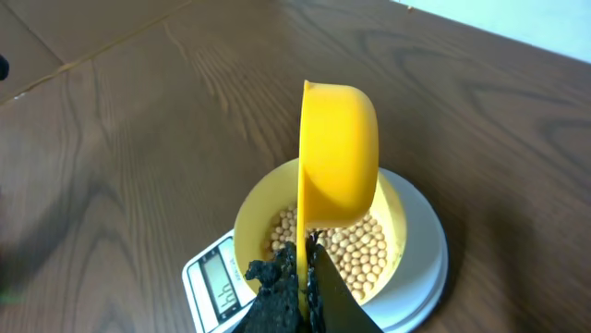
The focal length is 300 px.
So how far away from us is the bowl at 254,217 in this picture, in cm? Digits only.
23.7

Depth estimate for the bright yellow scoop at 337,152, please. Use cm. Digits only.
10.0

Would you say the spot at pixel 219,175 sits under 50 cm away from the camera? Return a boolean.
true

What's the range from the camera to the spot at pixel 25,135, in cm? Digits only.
57.7

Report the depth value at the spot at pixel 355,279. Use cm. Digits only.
21.0

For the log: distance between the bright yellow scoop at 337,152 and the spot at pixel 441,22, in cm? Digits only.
45.1

